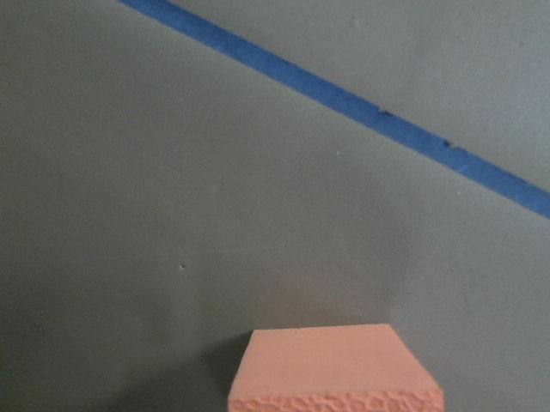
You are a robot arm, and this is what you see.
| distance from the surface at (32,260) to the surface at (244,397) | 12.5 cm. |
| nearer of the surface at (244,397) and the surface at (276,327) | The surface at (244,397). |
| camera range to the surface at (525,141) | 16.7 cm. |
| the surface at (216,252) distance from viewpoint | 17.5 cm. |
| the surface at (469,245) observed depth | 16.9 cm. |
